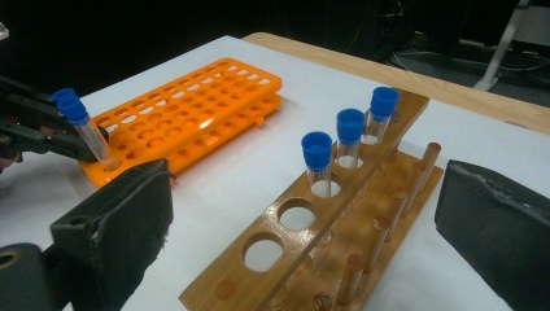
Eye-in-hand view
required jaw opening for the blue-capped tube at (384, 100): 1.3 cm
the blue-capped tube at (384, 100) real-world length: 4.1 cm
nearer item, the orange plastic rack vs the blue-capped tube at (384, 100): The blue-capped tube
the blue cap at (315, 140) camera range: 15.6 cm
